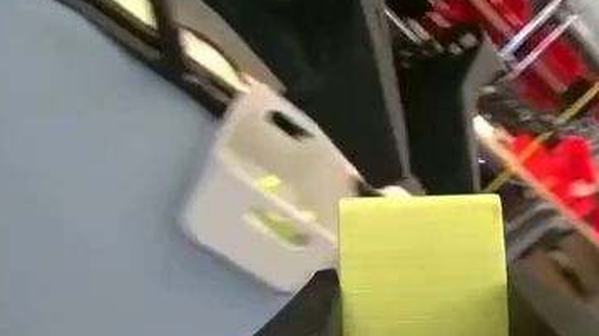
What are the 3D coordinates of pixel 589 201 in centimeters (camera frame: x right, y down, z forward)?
(157.8, 17.9, 278.5)

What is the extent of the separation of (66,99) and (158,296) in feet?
0.65

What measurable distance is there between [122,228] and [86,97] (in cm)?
14.6

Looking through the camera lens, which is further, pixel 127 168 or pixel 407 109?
pixel 127 168

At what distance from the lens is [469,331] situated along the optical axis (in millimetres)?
98

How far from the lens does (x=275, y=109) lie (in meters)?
0.59

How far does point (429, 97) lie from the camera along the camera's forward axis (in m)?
0.22

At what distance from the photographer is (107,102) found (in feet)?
1.70

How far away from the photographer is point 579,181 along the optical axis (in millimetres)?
2686

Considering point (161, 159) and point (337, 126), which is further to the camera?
point (161, 159)

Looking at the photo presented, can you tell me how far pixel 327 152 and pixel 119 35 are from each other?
245 millimetres

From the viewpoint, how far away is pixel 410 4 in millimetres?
218

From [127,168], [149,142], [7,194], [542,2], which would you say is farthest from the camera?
[542,2]

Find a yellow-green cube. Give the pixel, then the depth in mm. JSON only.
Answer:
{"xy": [422, 274], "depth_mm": 101}

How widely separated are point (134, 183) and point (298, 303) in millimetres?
396

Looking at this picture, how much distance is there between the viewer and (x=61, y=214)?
1.267 ft

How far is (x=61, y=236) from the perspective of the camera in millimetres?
372

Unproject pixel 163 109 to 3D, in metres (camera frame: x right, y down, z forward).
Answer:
(-0.136, -0.058, 0.571)
